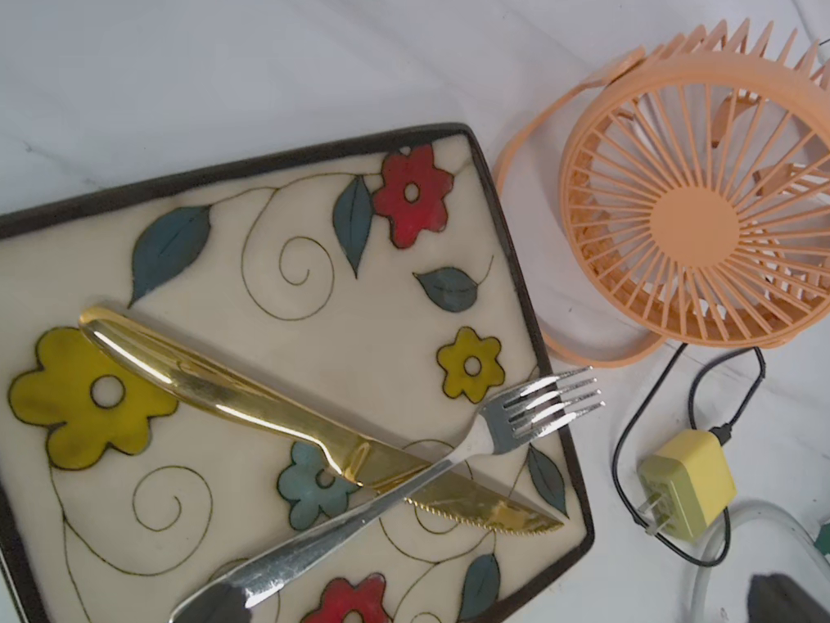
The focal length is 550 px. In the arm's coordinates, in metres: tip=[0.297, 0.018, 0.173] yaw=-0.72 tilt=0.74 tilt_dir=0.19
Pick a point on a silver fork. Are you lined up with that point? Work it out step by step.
Silver fork: at (514, 419)
Spot straight below the gripper: (285, 451)
Error right in the image ≈ 0.108 m
Error up in the image ≈ 0.004 m
Image right, in the arm's axes = (cos(yaw), sin(yaw)) = (cos(-0.72), sin(-0.72)) = (0.752, -0.659)
Image up, in the arm's axes = (-sin(yaw), cos(yaw)) = (0.659, 0.752)
Move = error right × image right + error up × image up = 0.108 × (0.752, -0.659) + 0.004 × (0.659, 0.752) = (0.084, -0.068) m
Goal = tip + move = (0.297, 0.018) + (0.084, -0.068) = (0.381, -0.050) m
Distance to move = √(0.084² + (-0.068)²) = 0.108 m
Lined up (within 0.02 m)? 0.108 ≥ 0.02, so no
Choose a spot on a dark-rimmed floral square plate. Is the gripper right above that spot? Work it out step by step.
Dark-rimmed floral square plate: at (187, 190)
Spot straight below the gripper: (285, 451)
Error right in the image ≈ -0.040 m
Error up in the image ≈ 0.095 m
Image right, in the arm's axes = (cos(yaw), sin(yaw)) = (cos(-0.72), sin(-0.72)) = (0.752, -0.659)
Image up, in the arm's axes = (-sin(yaw), cos(yaw)) = (0.659, 0.752)
Move = error right × image right + error up × image up = -0.040 × (0.752, -0.659) + 0.095 × (0.659, 0.752) = (0.033, 0.098) m
Goal = tip + move = (0.297, 0.018) + (0.033, 0.098) = (0.330, 0.116) m
Distance to move = √(0.033² + 0.098²) = 0.103 m
Lined up (within 0.02 m)? 0.103 ≥ 0.02, so no
